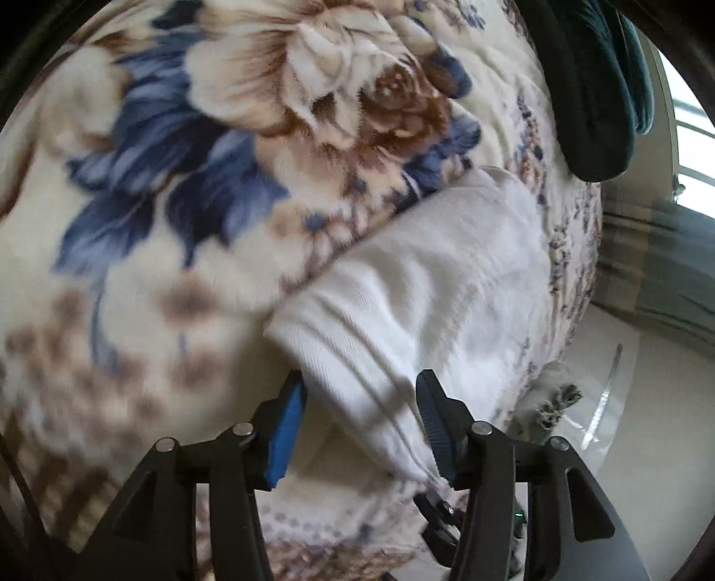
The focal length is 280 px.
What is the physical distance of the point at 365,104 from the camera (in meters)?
0.114

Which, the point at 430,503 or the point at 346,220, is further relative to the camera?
the point at 430,503

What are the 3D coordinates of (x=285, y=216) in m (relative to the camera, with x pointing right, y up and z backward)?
(-0.032, 0.037, -0.108)

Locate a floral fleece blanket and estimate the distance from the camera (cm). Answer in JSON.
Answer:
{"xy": [188, 188], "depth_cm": 7.9}

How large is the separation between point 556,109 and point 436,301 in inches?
21.75

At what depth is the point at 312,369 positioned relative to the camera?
0.103 meters

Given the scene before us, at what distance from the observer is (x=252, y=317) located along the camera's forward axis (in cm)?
11.2

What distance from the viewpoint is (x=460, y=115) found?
169 mm

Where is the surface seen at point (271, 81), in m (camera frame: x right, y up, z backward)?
(-0.037, 0.092, -0.081)

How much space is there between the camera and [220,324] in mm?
104

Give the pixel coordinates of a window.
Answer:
[693,134]

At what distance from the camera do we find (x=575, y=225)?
0.544 m

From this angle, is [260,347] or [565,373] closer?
[260,347]

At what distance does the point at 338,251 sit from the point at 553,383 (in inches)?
29.51

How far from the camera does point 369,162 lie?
0.418 feet

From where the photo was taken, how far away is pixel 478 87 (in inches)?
7.16

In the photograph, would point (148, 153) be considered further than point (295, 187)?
No

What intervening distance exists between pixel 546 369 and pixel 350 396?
0.787m

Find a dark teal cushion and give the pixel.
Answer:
[590,81]
